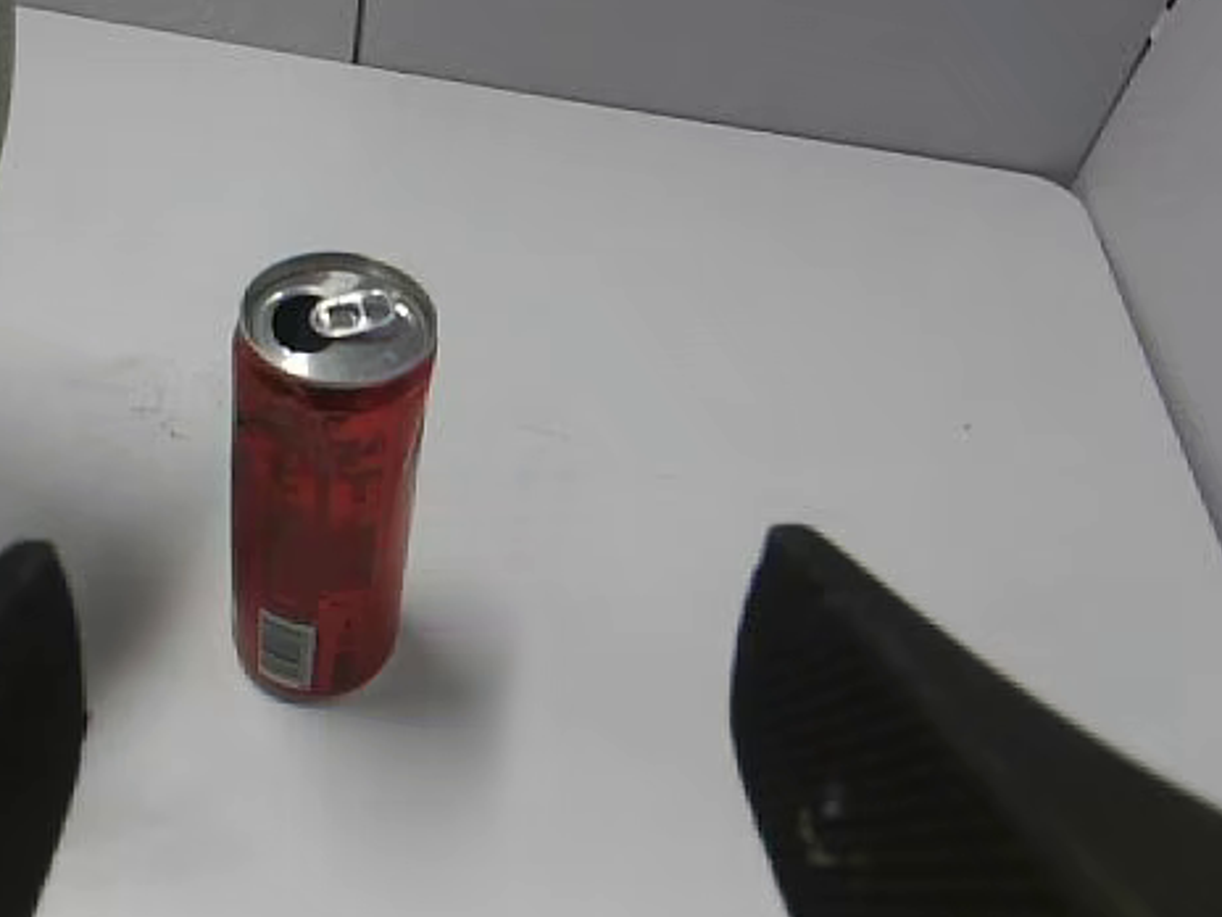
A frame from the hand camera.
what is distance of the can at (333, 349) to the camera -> around 33.6 cm
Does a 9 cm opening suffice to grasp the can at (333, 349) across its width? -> yes
